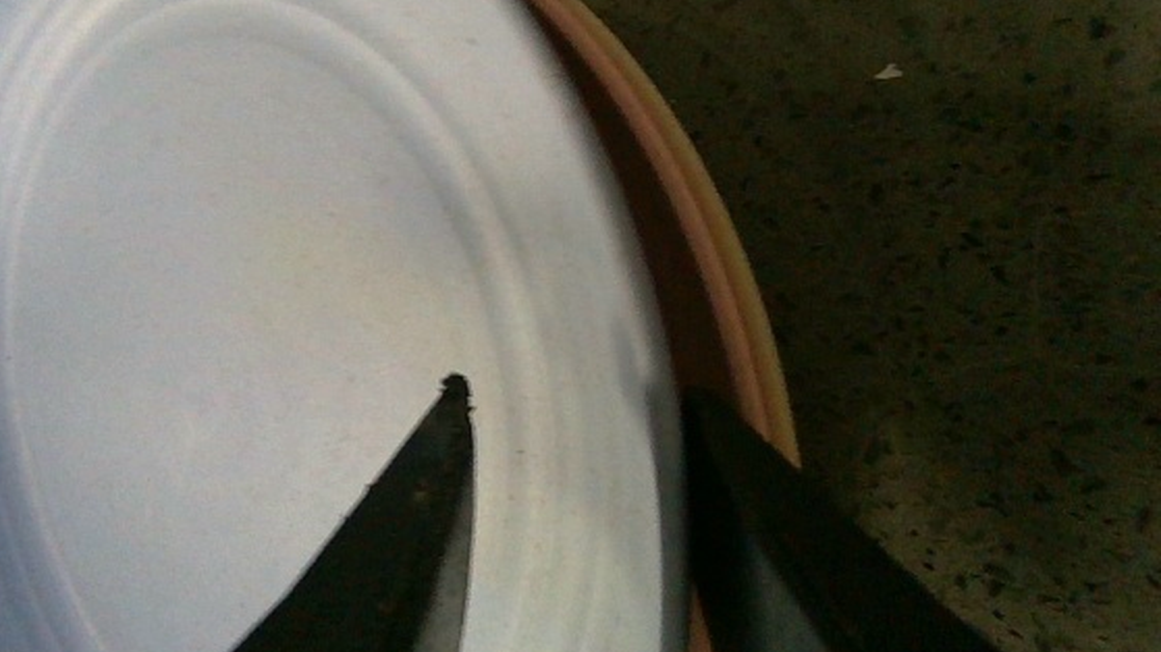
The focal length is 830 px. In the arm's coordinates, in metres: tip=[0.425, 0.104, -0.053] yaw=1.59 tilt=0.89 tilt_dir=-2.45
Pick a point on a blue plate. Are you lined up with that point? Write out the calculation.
Blue plate: pixel (206, 258)
Where the gripper would land, going straight down: (561, 413)
Offset right in the picture: about -0.095 m
Offset up in the picture: about 0.023 m
Picture right, in the arm's axes = (cos(yaw), sin(yaw)) = (cos(1.59), sin(1.59)) = (-0.019, 1.000)
Picture up, in the arm's axes = (-sin(yaw), cos(yaw)) = (-1.000, -0.019)
Move = offset right * picture right + offset up * picture up = -0.095 * (-0.019, 1.000) + 0.023 * (-1.000, -0.019) = (-0.021, -0.095) m
Target = tip + move = (0.425, 0.104) + (-0.021, -0.095) = (0.404, 0.009) m
Distance to move = sqrt((-0.021)^2 + (-0.095)^2) = 0.097 m
Lined up (within 0.02 m)? 0.097 >= 0.02, so no
